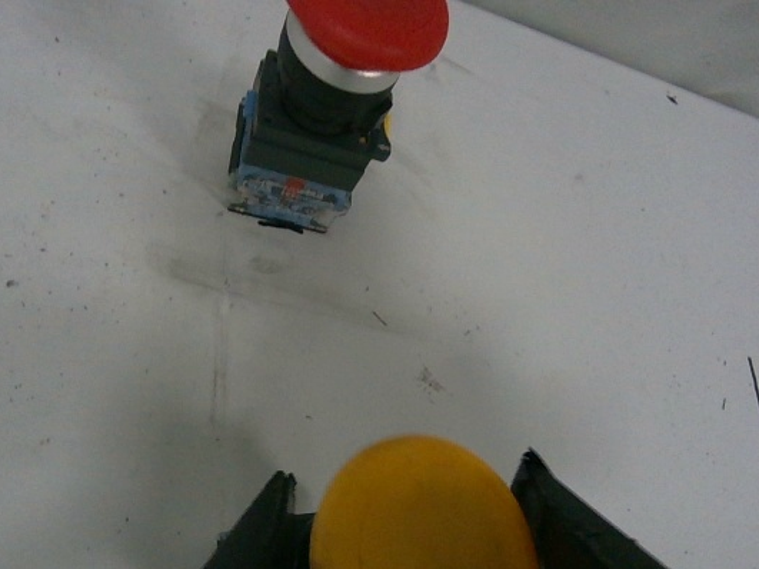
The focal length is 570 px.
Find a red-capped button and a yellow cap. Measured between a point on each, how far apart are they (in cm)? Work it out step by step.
Red-capped button: at (365, 35), depth ~ 11.5 cm
Yellow cap: at (425, 563), depth ~ 7.7 cm
Offset in the image plane ~ 9.3 cm
Depth offset = 11.5 - 7.7 = 3.8 cm
Distance = sqrt(offset in the image plane**2 + depth offset**2) = sqrt(9.3**2 + 3.8**2) = 10.0 cm
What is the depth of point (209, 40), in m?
0.191
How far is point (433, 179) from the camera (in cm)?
20.8
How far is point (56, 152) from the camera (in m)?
0.161
